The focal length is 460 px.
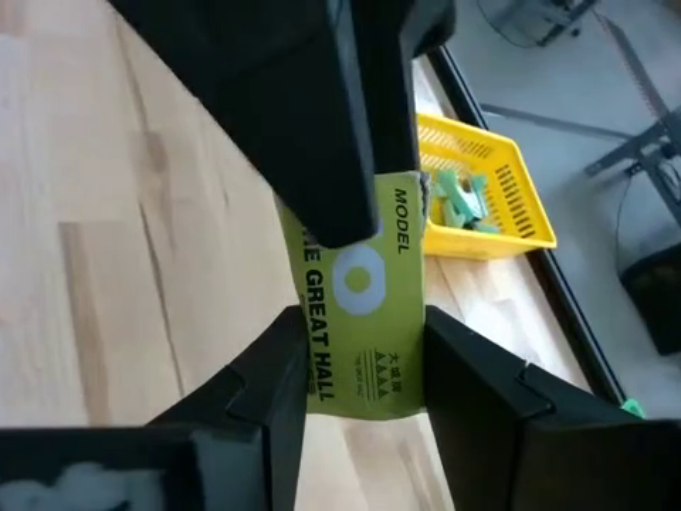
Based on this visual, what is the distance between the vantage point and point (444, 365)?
8.5cm

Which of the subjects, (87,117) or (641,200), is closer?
(87,117)

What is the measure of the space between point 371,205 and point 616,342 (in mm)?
2683

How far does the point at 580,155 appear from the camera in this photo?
3.046m

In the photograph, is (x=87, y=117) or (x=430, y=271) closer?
(x=87, y=117)

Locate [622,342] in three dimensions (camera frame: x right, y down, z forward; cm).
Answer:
(142.2, 44.1, 236.6)

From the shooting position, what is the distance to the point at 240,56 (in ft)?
0.196

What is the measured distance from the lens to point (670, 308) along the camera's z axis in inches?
98.00

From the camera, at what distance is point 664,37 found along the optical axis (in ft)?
14.344

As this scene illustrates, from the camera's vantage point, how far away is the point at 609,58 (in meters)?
3.973

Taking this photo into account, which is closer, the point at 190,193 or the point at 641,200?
the point at 190,193

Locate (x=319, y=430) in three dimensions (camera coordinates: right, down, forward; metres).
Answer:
(-0.012, 0.101, 0.267)

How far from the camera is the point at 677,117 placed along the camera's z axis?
251.7 cm

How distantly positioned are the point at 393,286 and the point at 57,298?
0.649 feet

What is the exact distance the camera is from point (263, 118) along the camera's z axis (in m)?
0.066

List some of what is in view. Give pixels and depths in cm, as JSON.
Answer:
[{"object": "yellow-green stapler", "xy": [358, 290], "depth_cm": 9.2}]

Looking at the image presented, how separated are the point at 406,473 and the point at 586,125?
11.531ft
